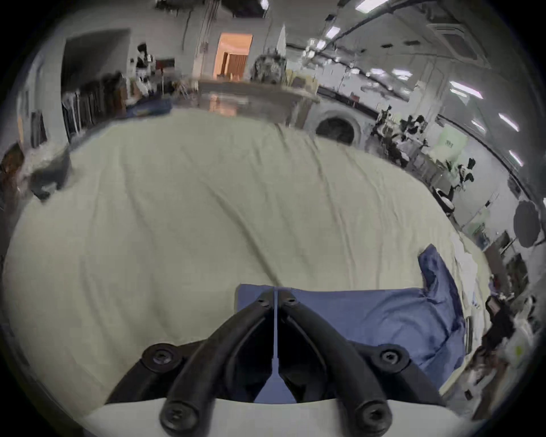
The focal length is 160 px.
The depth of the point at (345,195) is forty centimetres.
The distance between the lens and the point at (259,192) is thirty-two centimetres.
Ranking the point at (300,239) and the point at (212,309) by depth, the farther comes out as the point at (300,239).
